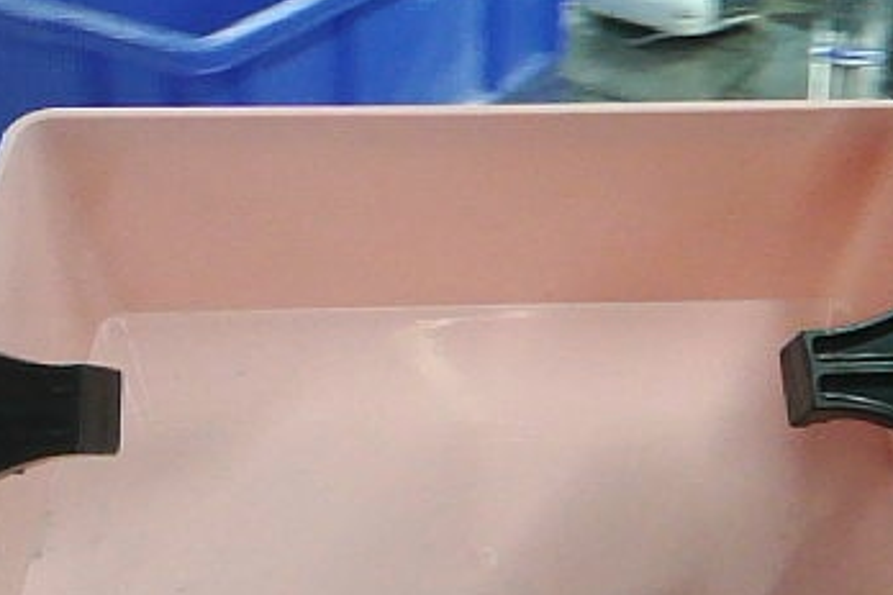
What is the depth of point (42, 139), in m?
0.438
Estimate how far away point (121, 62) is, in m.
0.804
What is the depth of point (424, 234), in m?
0.480
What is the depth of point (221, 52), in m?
0.730
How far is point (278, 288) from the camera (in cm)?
49.2
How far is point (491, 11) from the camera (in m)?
0.979
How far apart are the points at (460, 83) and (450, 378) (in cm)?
49.9
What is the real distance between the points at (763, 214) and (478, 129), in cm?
11.5
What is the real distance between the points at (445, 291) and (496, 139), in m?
0.079
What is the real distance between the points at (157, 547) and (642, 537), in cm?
16.4
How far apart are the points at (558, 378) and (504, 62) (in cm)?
56.3
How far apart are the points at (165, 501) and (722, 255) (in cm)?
22.3
